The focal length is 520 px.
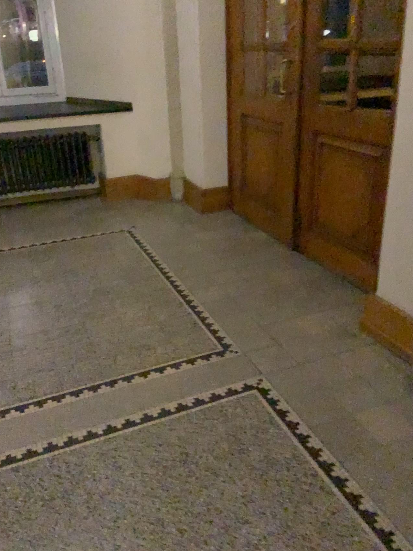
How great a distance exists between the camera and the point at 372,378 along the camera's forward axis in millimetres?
2409

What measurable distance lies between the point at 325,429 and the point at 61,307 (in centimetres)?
176

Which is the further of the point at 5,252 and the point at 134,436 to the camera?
the point at 5,252

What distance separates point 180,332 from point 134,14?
3.21 m

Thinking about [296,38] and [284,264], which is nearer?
[296,38]

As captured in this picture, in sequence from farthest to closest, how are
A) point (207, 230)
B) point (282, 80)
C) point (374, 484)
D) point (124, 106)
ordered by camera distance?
point (124, 106)
point (207, 230)
point (282, 80)
point (374, 484)

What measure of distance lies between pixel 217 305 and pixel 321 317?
61 centimetres

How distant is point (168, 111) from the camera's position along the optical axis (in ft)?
15.9

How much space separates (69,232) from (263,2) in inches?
99.2

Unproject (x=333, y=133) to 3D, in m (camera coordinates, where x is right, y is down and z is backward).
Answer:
(0.79, -0.89, -3.20)

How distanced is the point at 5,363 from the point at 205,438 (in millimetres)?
1171

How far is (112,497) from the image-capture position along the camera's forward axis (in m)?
1.86

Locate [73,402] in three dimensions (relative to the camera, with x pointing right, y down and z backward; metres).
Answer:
(-0.59, 0.57, -2.33)

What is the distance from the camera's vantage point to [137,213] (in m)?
4.80

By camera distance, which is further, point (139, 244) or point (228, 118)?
point (228, 118)

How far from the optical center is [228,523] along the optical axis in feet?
5.71

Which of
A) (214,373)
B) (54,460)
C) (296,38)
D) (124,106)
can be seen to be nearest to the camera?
(54,460)

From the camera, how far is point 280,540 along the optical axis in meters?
1.67

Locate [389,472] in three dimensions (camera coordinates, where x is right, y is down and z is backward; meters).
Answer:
(0.66, 0.71, -1.90)

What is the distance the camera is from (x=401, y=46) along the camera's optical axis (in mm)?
2169

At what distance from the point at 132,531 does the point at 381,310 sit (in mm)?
1571

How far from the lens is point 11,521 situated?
1.78 meters

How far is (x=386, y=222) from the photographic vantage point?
8.03 ft
